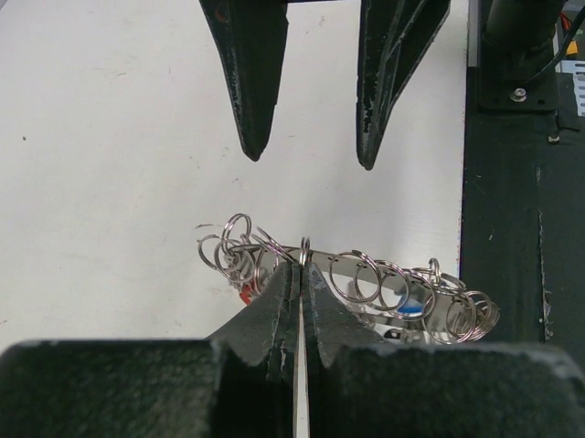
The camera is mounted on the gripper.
The distance between the lens and the point at (52, 292) is 38.4 cm.
Measured point to point, the point at (38, 106) and the point at (260, 233) are 35.1 cm apart.
Of the point at (455, 140) and the point at (38, 106), the more remote from the camera is the point at (38, 106).
The estimated depth of the point at (41, 256) from the camera is 40.3 cm.
